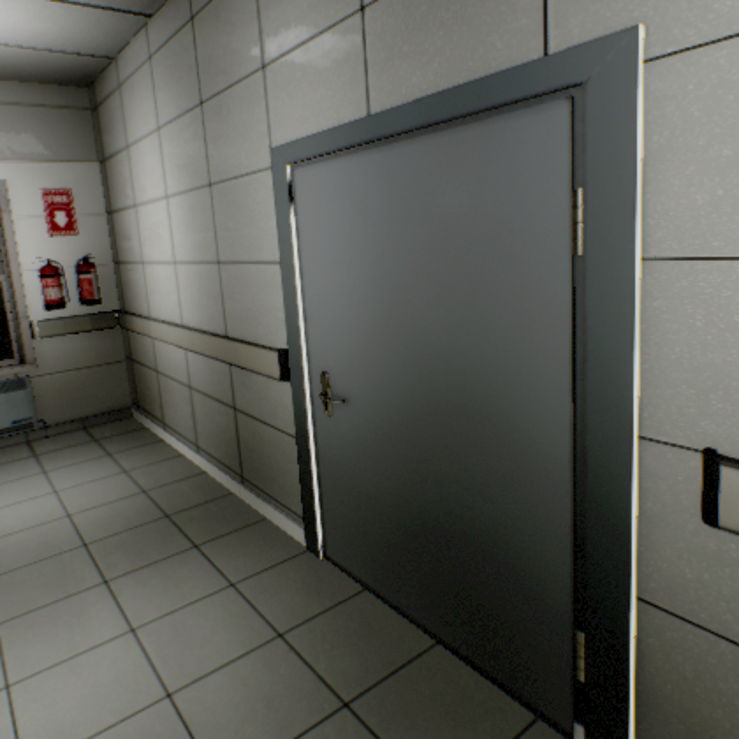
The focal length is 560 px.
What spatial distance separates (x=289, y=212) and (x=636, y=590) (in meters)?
2.10

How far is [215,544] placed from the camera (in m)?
3.38

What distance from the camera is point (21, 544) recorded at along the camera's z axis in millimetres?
3514

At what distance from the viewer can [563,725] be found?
6.61 feet

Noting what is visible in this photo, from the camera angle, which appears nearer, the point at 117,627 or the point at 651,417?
the point at 651,417

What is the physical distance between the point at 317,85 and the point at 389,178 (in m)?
0.66

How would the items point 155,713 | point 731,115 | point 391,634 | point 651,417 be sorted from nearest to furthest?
point 731,115 → point 651,417 → point 155,713 → point 391,634

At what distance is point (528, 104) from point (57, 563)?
3.38m

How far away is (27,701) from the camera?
2.32 meters

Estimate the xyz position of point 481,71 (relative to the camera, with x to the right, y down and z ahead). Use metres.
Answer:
(0.35, -0.95, 1.73)

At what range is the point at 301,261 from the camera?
275cm

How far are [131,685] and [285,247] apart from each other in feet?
6.65

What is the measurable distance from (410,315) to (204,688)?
1693 millimetres

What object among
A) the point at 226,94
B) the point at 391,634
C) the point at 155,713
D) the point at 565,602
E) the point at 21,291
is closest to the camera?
the point at 565,602

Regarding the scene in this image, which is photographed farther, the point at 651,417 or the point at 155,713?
the point at 155,713

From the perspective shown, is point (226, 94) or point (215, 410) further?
point (215, 410)

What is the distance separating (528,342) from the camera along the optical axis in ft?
5.86

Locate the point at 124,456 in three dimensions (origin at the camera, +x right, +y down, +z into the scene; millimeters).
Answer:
(-2109, 724, 4852)

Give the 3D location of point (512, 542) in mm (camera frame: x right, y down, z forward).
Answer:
(497, 593, 2022)

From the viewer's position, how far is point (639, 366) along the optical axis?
5.06 ft

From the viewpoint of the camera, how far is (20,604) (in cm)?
293

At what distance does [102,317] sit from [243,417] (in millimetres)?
2745

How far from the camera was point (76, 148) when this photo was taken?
520 cm
